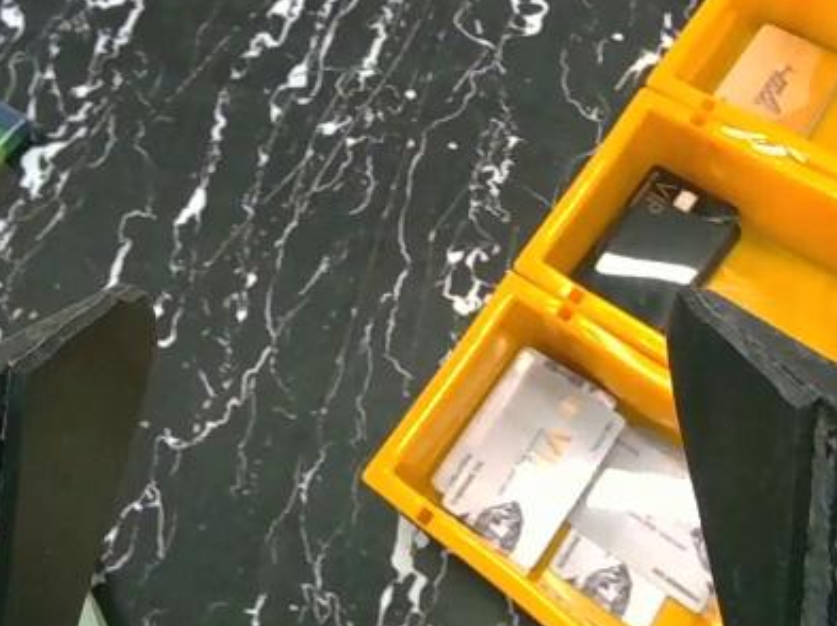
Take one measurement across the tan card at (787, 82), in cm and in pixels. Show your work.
Physical span ≈ 5.7 cm
Edge pixels: (738, 57), (829, 103)
Span in the image = sqrt((829 - 738)^2 + (103 - 57)^2) = 102 px
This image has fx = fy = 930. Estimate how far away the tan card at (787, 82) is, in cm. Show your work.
Depth = focal length * physical span / span in the image = 930 * 5.7 / 102 = 52.0 cm
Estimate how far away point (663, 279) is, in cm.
48.2
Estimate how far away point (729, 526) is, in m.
0.118
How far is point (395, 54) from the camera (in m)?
0.610
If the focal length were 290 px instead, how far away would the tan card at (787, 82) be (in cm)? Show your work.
Depth = focal length * physical span / span in the image = 290 * 5.7 / 102 = 16.2 cm
